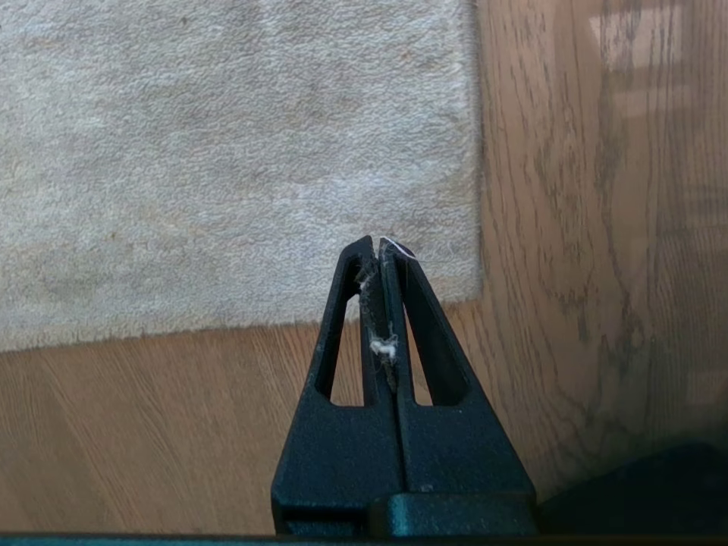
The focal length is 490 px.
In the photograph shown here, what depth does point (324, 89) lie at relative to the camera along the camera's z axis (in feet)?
1.319

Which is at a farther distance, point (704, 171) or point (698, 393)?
point (698, 393)

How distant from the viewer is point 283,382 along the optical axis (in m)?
0.519

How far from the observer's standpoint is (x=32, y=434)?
0.584 meters

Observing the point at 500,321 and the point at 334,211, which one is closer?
the point at 334,211

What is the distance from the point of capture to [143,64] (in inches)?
15.86

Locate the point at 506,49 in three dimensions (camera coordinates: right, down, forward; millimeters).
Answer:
(110, -174, 393)

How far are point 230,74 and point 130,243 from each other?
0.616 feet

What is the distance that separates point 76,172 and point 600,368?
1.739 ft

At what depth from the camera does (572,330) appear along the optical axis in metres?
0.477

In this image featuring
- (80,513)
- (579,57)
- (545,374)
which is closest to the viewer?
(579,57)

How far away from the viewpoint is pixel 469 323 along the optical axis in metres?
0.483

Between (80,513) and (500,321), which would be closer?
(500,321)

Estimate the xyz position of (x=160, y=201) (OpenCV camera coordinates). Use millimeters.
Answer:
(-188, -66, 446)

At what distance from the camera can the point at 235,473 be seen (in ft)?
1.872

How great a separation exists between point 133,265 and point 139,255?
0.56 inches

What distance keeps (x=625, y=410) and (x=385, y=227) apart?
0.310 metres

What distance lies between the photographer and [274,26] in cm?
38.6

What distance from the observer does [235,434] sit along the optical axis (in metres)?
0.551

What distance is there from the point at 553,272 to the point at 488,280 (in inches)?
2.26

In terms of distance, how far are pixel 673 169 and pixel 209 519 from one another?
2.040ft

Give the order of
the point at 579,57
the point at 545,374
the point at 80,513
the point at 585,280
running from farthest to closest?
the point at 80,513, the point at 545,374, the point at 585,280, the point at 579,57

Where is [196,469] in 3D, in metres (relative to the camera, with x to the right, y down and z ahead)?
(-0.201, 0.236, 0.575)
